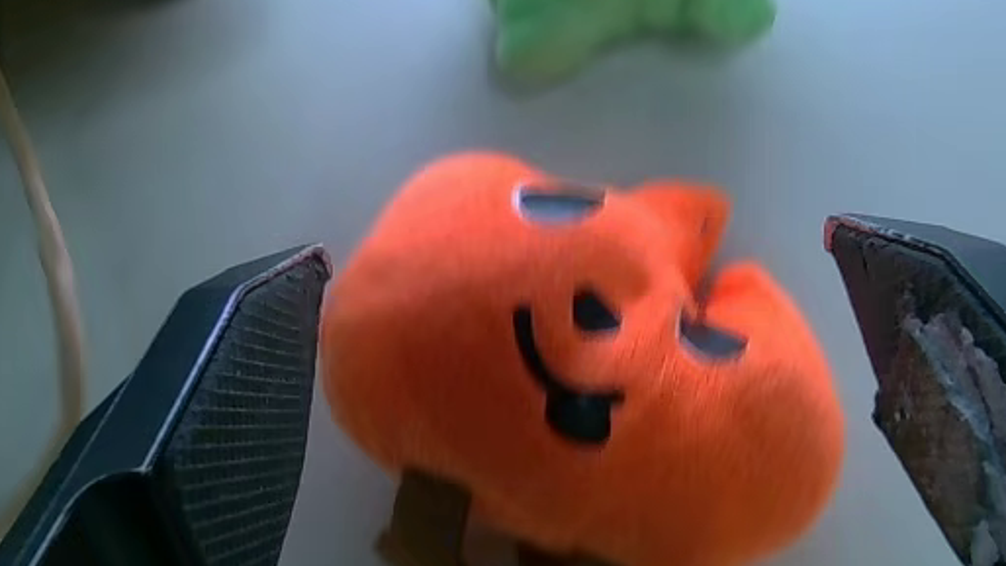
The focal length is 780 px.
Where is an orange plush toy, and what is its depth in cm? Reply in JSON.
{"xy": [578, 369], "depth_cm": 11.4}
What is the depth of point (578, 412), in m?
0.113
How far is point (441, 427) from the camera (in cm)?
11.6
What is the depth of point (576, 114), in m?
0.197
